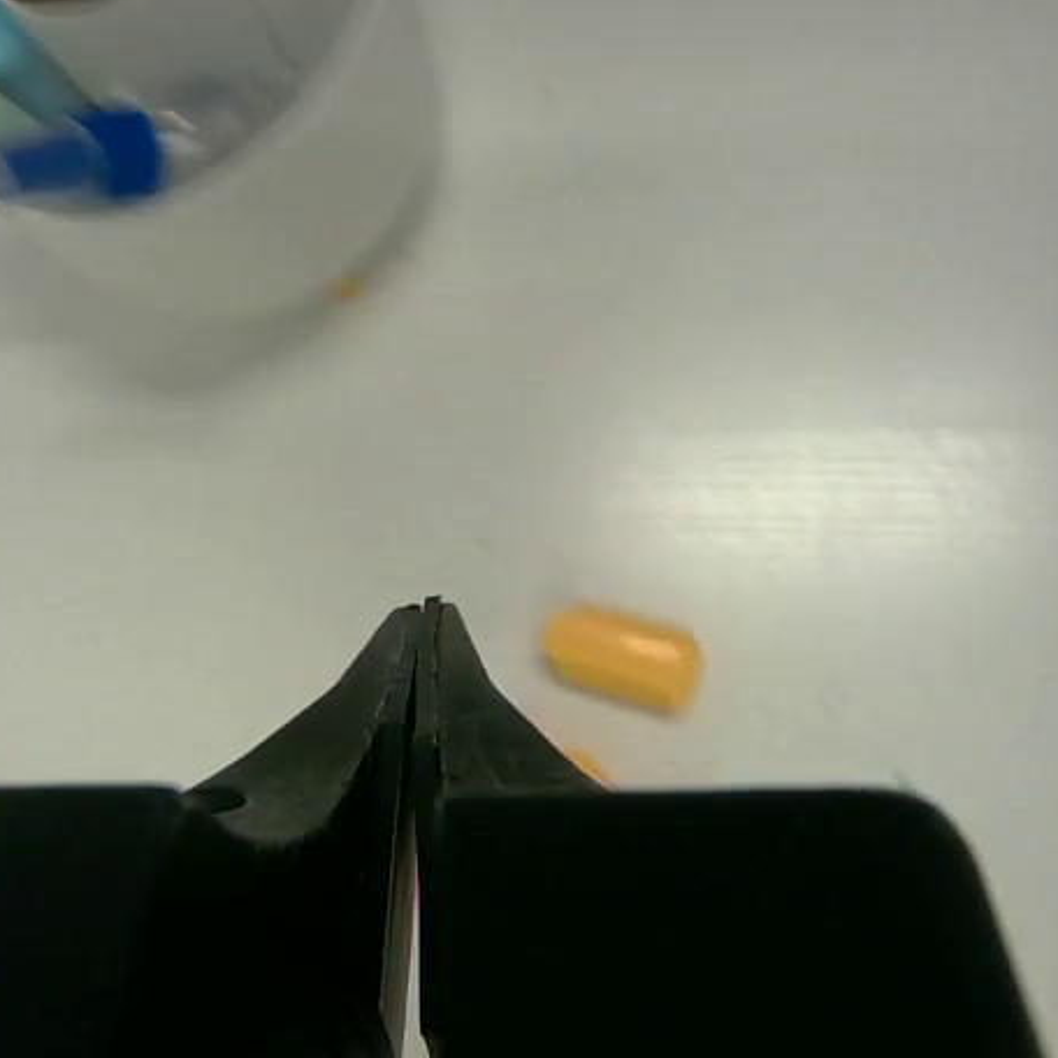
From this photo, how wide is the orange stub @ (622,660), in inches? approximately 1.0 inches
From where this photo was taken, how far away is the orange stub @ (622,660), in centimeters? approximately 27.1 centimeters
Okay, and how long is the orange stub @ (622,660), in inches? approximately 1.9 inches
